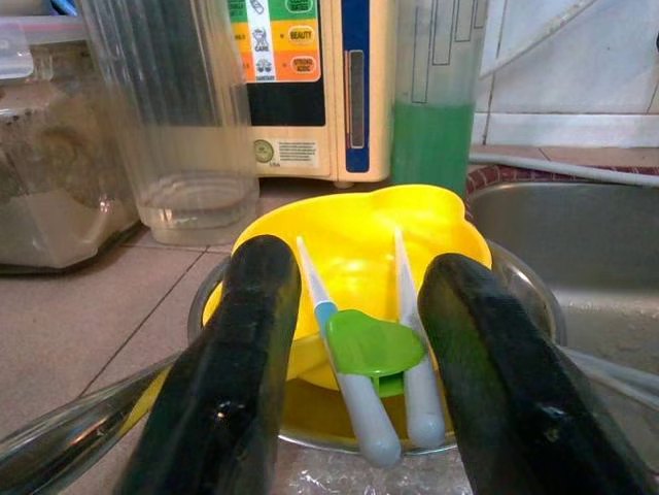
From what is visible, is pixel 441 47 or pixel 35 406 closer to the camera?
pixel 35 406

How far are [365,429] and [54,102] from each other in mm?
247

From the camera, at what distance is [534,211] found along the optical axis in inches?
16.13

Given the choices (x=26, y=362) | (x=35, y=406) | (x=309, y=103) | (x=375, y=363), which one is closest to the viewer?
(x=375, y=363)

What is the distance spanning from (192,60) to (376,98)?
128 mm

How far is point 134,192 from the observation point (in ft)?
0.926

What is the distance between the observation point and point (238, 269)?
0.090 metres

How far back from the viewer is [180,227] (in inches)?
11.54

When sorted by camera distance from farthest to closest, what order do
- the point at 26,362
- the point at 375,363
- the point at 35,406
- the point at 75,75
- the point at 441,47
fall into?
the point at 441,47
the point at 75,75
the point at 26,362
the point at 35,406
the point at 375,363

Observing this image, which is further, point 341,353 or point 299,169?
point 299,169

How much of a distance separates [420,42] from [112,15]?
7.37 inches

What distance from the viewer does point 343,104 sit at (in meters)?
0.306

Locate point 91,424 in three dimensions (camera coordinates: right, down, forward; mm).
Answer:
(-49, 37, 85)

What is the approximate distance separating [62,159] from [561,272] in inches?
17.97

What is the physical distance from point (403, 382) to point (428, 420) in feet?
0.050

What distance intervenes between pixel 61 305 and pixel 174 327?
78 mm

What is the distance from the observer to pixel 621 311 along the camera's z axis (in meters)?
0.436

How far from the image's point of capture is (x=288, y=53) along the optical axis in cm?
29.4

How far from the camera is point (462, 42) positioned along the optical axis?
27.2cm

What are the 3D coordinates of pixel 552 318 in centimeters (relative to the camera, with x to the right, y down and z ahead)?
(9.1, 3.0, 16.8)

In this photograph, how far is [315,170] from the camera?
33.5cm

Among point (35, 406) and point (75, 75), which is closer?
point (35, 406)

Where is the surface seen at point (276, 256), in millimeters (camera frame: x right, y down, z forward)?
(-12, 3, 96)
